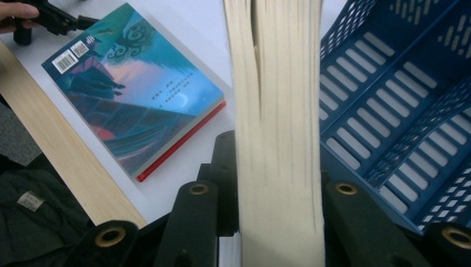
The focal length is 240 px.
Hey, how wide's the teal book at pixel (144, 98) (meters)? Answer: 0.166 m
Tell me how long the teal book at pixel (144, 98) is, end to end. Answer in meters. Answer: 0.242 m
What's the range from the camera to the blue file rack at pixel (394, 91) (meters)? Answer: 0.376 m
